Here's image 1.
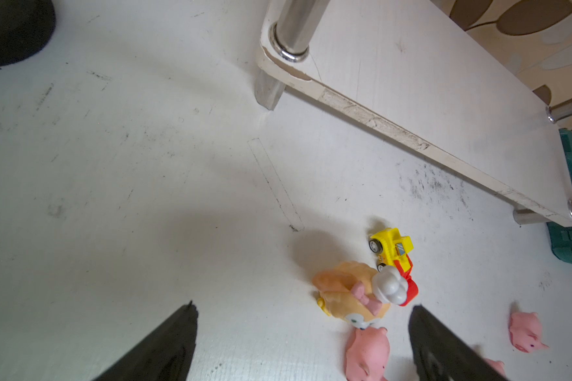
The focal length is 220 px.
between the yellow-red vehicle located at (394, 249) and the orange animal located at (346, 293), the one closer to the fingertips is the orange animal.
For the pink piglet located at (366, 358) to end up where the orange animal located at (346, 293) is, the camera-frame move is 0.022 m left, 0.061 m up and 0.028 m back.
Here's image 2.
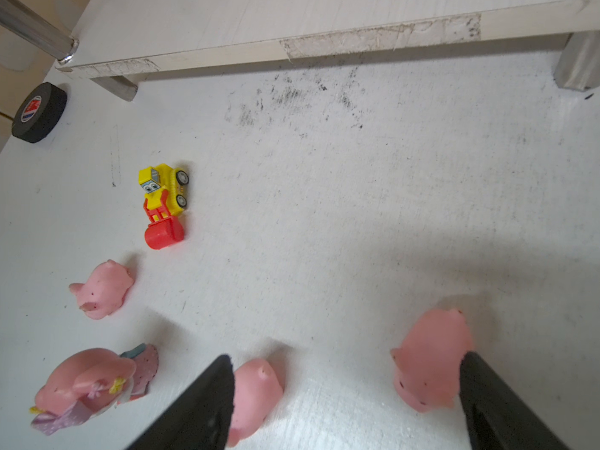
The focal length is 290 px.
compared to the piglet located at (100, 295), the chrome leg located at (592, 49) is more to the right in this shot.
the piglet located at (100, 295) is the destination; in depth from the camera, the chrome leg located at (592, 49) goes farther
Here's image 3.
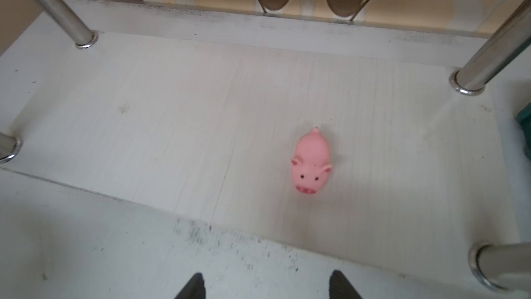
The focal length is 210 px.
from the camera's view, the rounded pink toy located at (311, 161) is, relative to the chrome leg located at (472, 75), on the left.
